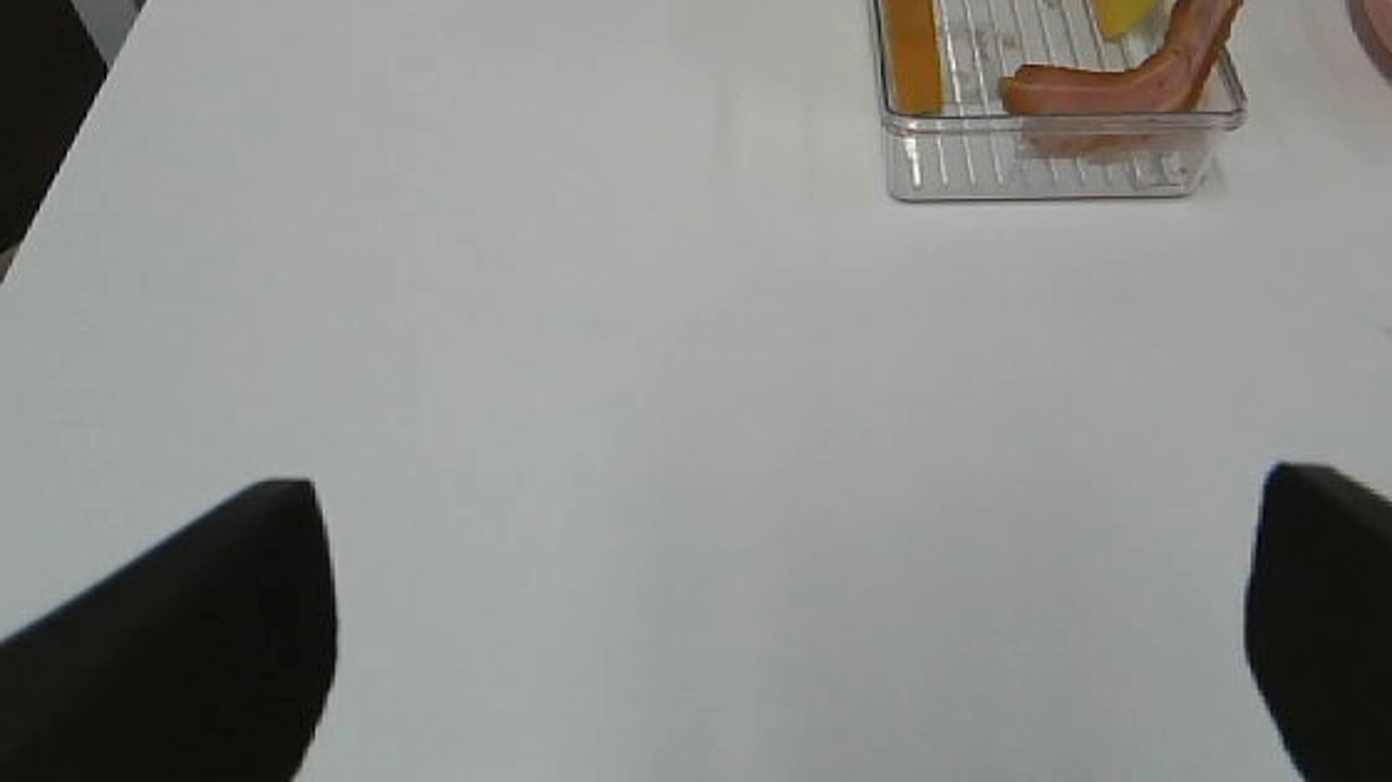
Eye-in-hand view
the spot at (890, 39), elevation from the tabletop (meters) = 0.045
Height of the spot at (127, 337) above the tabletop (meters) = 0.000
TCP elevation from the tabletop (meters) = 0.243
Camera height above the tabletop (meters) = 0.355
